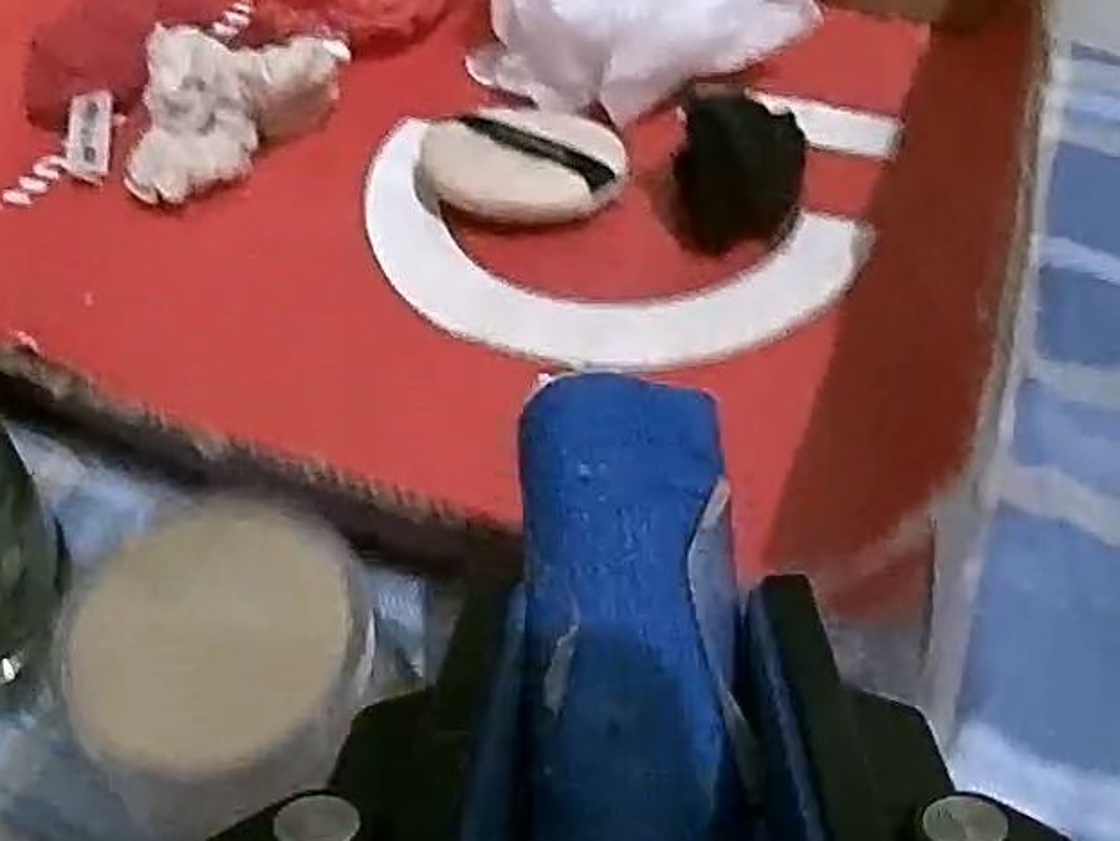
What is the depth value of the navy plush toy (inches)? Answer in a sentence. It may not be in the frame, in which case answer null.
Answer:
null
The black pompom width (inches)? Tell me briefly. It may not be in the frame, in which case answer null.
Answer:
1.3 inches or so.
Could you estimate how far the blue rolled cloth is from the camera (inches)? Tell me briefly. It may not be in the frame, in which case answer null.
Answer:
Close to 4.4 inches.
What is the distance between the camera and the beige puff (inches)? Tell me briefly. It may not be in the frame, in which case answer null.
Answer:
Maybe 11.0 inches.
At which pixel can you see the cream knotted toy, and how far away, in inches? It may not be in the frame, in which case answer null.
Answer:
(x=215, y=103), 11.3 inches
